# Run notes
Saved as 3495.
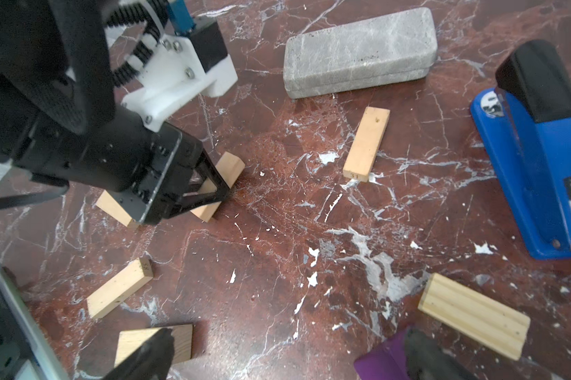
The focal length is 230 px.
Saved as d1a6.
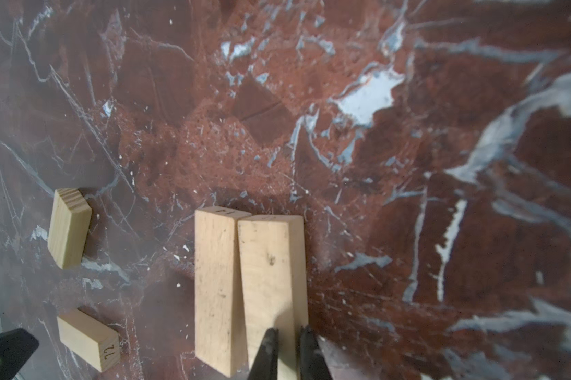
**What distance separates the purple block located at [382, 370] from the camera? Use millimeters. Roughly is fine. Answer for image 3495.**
That's 164 mm.

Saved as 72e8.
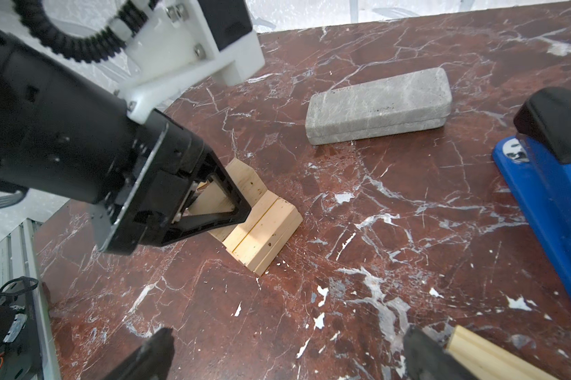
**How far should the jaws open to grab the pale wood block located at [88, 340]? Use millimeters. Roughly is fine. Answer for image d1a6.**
I'd estimate 33 mm.

